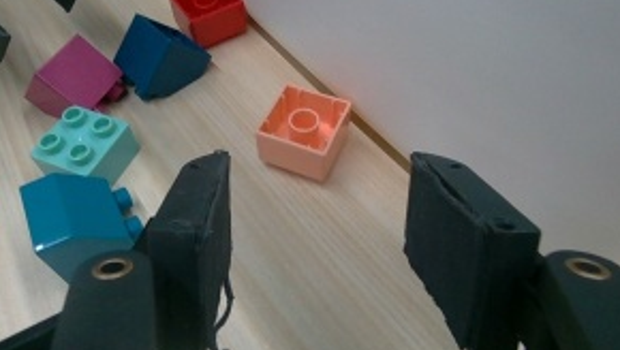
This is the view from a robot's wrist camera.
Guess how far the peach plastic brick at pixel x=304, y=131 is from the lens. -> 19.3 centimetres
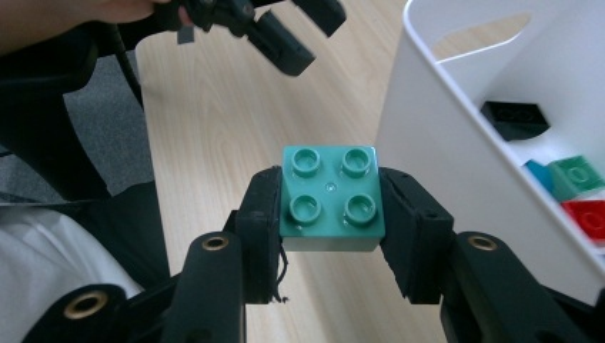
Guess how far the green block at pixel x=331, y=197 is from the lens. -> 9.6 centimetres
